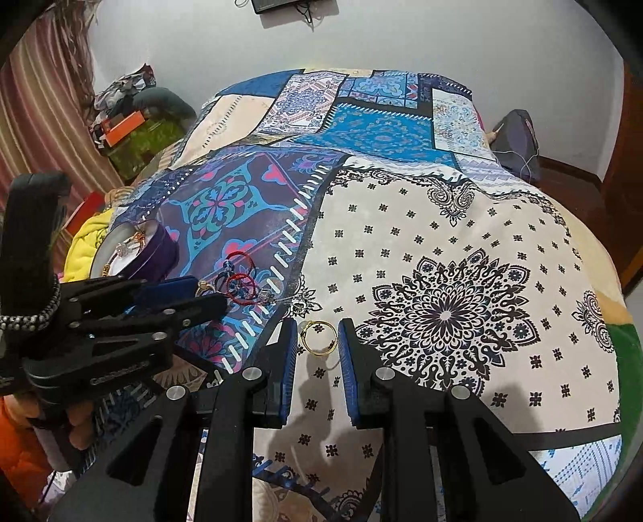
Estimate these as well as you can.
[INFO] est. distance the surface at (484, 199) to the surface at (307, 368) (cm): 18.6
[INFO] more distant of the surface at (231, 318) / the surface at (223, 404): surface at (231, 318)
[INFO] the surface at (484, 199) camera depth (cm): 16.3
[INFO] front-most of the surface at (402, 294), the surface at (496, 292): surface at (496, 292)
